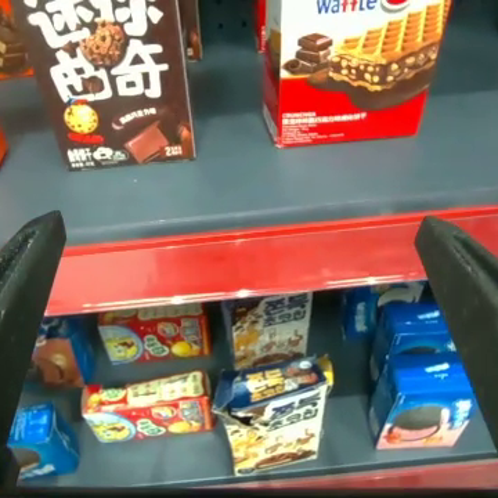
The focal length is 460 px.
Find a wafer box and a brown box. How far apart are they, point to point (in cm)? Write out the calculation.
Wafer box: at (350, 56), depth ≈ 27.2 cm
Brown box: at (104, 46), depth ≈ 25.7 cm
Gap across the image ≈ 14.5 cm
Depth gap = 27.2 - 25.7 = 1.5 cm
Straight-line distance = √(gap across the image² + depth gap²) = √(14.5² + 1.5²) = 14.6 cm
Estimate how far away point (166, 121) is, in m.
0.292
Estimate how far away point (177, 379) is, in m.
0.558
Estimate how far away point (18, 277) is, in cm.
9.7
